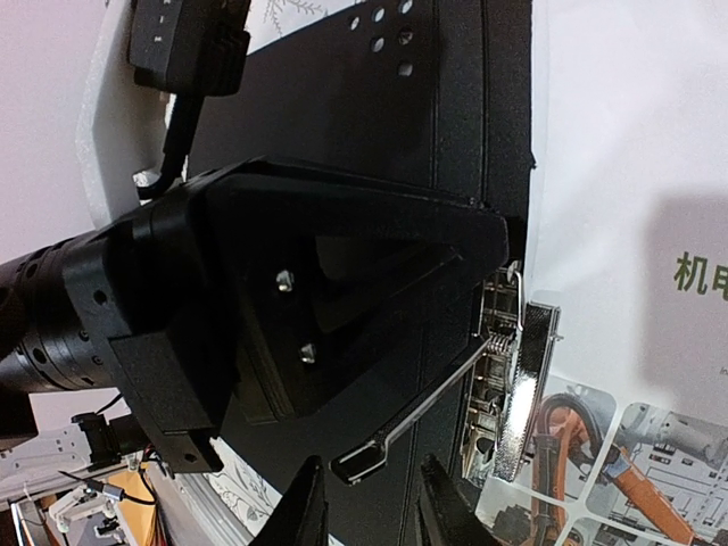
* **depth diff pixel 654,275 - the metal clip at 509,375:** -36 mm.
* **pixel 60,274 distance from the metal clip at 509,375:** 152 mm.
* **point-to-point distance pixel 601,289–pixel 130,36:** 153 mm.
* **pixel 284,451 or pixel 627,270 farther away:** Pixel 284,451.
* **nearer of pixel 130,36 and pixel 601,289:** Pixel 130,36.
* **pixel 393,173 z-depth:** 154 mm.
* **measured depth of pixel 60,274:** 92 mm.
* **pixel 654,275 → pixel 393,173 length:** 104 mm.
